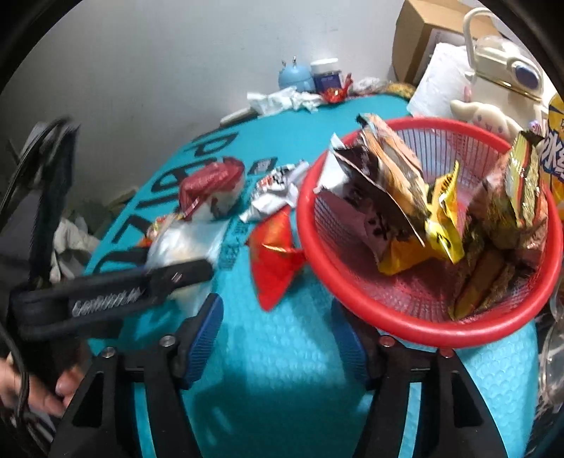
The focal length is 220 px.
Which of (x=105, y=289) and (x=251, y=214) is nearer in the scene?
(x=105, y=289)

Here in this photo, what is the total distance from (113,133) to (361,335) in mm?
992

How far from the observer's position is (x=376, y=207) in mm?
114

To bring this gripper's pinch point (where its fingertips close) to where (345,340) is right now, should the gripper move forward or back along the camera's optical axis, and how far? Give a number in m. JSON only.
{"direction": "back", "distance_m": 0.045}

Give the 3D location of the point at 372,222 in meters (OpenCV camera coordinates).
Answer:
(0.060, -0.011, 0.128)

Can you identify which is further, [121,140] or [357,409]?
[121,140]

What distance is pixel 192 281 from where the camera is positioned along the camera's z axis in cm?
14.1

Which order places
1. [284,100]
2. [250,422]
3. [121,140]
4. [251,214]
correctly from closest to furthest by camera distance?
[250,422] < [251,214] < [284,100] < [121,140]

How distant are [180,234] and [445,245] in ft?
0.584

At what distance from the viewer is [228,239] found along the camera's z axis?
213 mm

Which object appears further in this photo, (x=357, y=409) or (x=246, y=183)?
(x=246, y=183)

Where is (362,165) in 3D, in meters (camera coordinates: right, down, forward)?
(0.039, -0.035, 0.091)

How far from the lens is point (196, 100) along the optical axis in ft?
1.682

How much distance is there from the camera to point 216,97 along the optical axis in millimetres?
502

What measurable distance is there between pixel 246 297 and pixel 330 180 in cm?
10.5

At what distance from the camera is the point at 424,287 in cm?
11.6

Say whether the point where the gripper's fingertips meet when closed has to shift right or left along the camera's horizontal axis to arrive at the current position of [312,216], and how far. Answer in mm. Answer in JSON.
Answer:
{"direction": "right", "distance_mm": 19}

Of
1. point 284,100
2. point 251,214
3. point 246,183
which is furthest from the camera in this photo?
point 284,100

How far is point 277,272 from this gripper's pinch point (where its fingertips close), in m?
0.020

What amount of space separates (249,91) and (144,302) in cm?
58.8

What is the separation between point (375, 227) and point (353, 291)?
6.5 cm

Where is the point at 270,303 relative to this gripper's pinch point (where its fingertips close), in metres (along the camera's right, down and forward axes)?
(-0.006, 0.008, 0.018)

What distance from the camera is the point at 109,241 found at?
0.325 m

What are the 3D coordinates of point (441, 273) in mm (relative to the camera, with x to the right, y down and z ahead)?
(111, 22, 115)

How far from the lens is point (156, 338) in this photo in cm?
16.1

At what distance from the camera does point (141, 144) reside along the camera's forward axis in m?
0.648

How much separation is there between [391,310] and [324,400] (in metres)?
0.072
